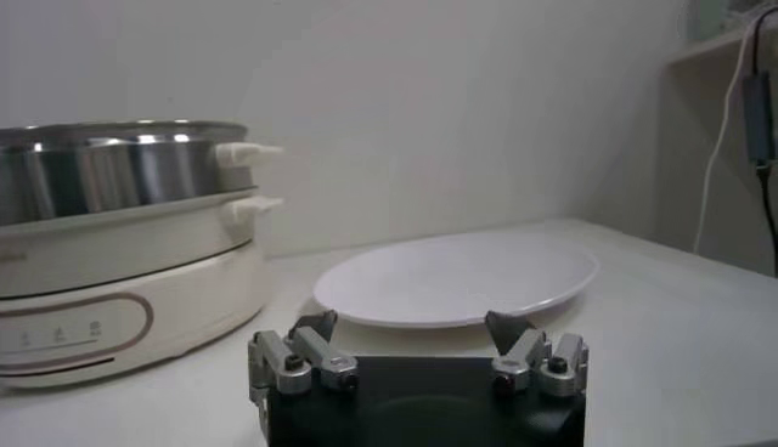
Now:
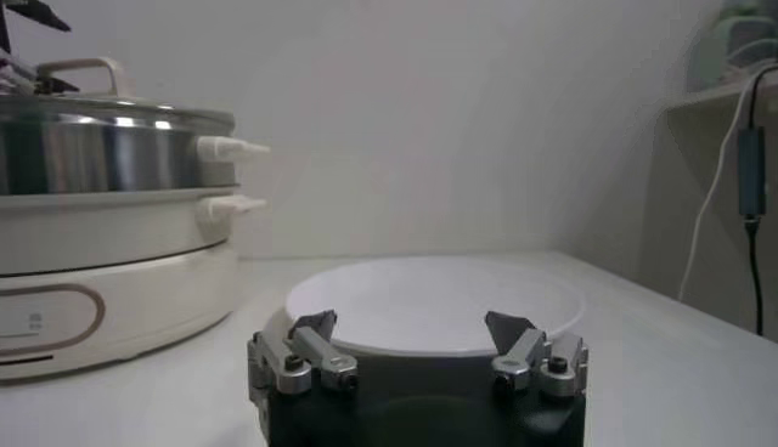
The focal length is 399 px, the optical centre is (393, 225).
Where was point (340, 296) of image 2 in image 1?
[361, 283]
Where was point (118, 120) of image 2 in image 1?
[141, 139]
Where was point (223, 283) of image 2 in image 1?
[252, 280]
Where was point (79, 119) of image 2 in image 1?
[106, 142]
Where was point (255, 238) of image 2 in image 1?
[275, 235]
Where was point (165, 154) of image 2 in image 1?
[187, 165]
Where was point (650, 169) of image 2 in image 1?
[656, 126]
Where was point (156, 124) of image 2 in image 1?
[175, 138]
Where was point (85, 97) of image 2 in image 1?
[110, 121]
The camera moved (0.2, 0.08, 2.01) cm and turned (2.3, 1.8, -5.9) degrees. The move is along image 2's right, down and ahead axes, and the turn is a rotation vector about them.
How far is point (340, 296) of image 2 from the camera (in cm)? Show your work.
In image 1: (361, 283)
Lens distortion: small
Corrected for the turn = (361, 283) rotated by (-2.3, -1.8, 5.9) degrees = (341, 295)
Parallax in x = 341 - 340 = 1 px, too small to triangulate
Estimated depth ≈ 47.9 cm
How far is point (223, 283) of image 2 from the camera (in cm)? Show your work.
In image 1: (252, 280)
Lens distortion: small
Corrected for the turn = (252, 280) rotated by (-2.3, -1.8, 5.9) degrees = (231, 281)
Parallax in x = 231 - 223 = 8 px, too small to triangulate
Estimated depth ≈ 42.8 cm
